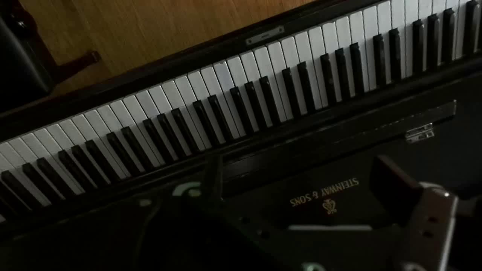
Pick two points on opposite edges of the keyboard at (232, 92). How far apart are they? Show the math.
Physical span ≈ 19.2 cm
Edges: (214, 40), (249, 138)
Apparent span = sqrt((249 - 214)^2 + (138 - 40)^2) = 104 px
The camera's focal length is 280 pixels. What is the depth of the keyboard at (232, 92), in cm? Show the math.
Depth = focal length * physical span / apparent span = 280 * 19.2 / 104 = 51.7 cm
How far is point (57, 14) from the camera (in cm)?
108.9
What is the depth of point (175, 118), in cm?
48.9
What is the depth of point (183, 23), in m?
1.15
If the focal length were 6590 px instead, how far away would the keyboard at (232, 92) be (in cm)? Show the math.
Depth = focal length * physical span / apparent span = 6590 * 19.2 / 104 = 1216.6 cm
